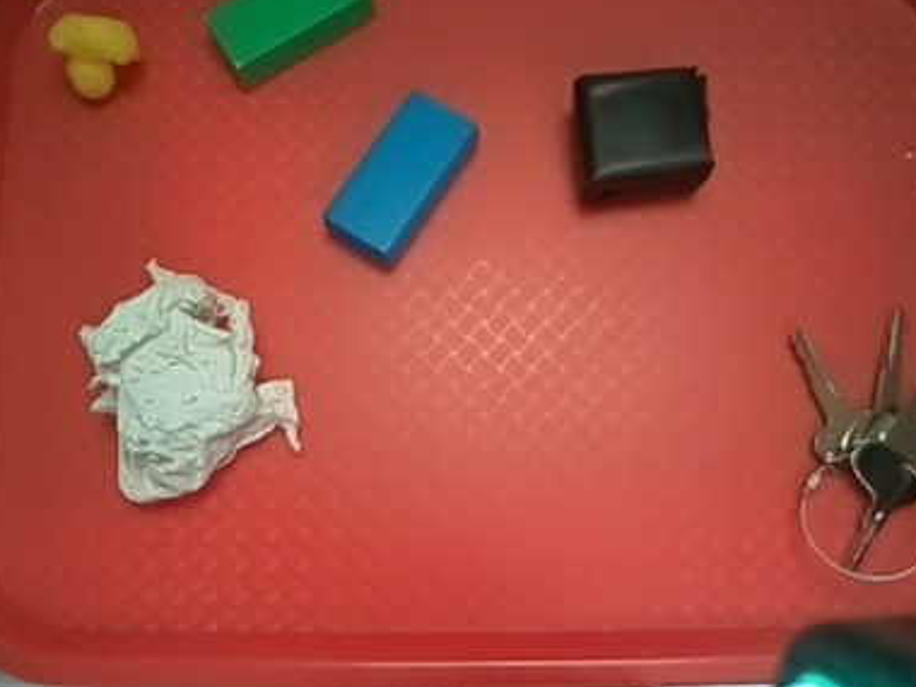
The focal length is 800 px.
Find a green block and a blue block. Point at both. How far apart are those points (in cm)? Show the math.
Green block: pixel (290, 8), depth ≈ 29.3 cm
Blue block: pixel (398, 172), depth ≈ 28.9 cm
Difference in the image plane ≈ 7.8 cm
Depth difference = 29.3 - 28.9 = 0.4 cm
Total distance = √(difference in the image plane² + depth difference²) = √(7.8² + 0.4²) = 7.8 cm
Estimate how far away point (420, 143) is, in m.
0.29
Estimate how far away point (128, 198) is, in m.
0.30
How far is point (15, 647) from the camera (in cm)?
27.4
